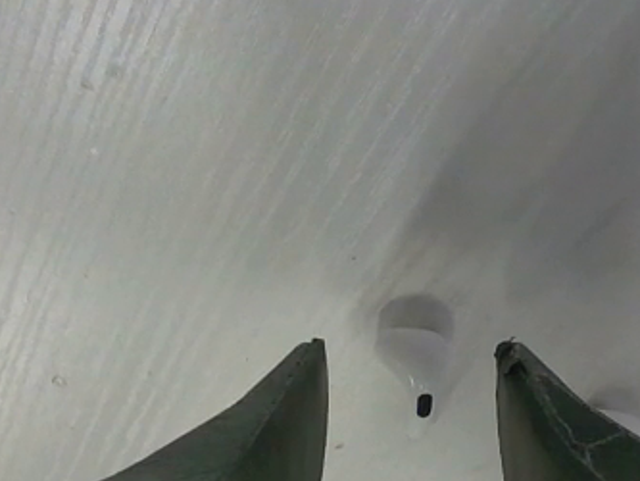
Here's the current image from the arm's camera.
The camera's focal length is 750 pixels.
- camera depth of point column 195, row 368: 18.1 centimetres
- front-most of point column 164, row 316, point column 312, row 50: point column 312, row 50
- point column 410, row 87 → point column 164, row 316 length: 7.7 centimetres
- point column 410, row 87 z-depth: 13.9 centimetres
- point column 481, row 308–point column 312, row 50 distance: 6.4 centimetres
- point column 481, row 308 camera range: 15.9 centimetres
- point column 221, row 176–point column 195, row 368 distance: 5.1 centimetres
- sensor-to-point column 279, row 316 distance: 16.9 centimetres
